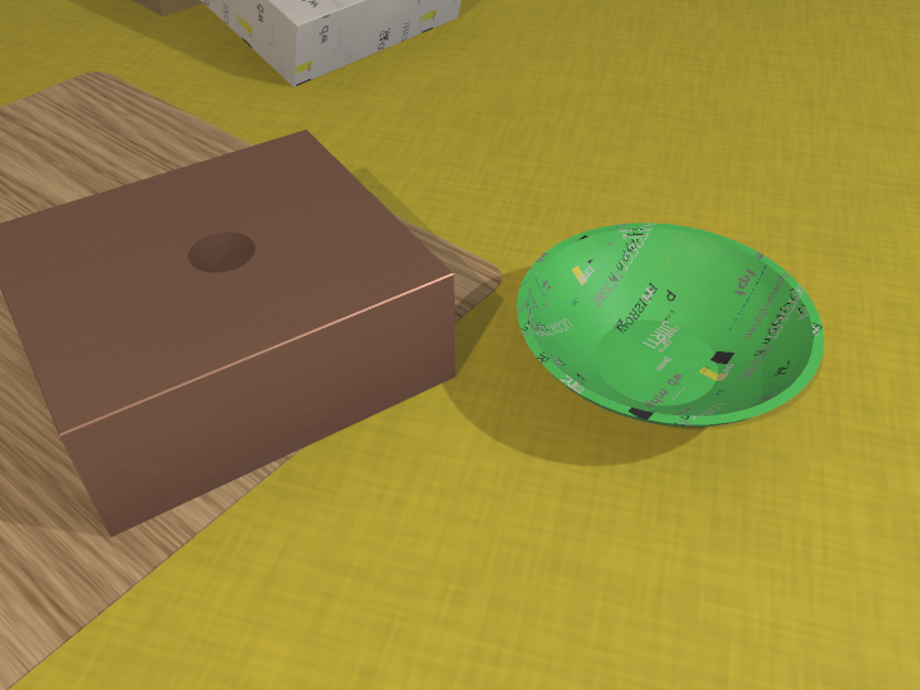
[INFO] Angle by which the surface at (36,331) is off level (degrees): 0°
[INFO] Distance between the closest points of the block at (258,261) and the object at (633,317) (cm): 2.3 centimetres
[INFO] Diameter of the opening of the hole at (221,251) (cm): 2.3 centimetres
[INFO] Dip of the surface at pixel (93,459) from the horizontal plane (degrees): 90°
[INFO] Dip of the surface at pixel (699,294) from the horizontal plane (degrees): 39°
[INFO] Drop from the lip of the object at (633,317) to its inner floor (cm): 2.6 centimetres
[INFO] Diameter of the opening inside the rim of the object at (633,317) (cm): 10.2 centimetres
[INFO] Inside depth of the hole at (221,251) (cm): 1.5 centimetres
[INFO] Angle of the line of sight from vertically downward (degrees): 46°
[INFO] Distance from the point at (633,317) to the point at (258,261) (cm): 14.9 centimetres
